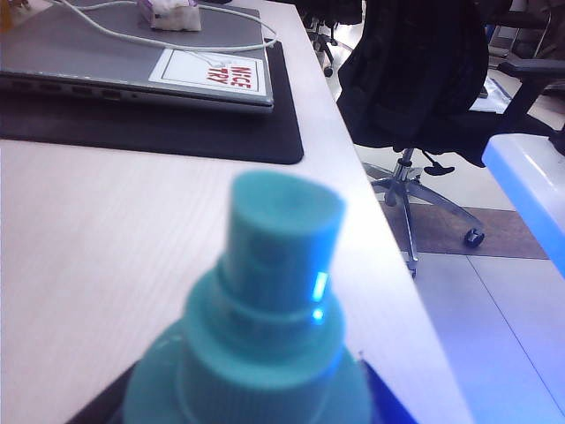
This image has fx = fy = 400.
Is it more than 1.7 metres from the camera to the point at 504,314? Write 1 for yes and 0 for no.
0

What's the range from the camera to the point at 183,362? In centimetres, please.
8.2 centimetres.

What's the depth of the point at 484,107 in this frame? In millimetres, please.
1047 millimetres.

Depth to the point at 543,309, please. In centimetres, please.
116.7 centimetres.

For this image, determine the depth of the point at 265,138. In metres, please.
0.300 metres.

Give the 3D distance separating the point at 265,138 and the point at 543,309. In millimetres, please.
1196 millimetres.

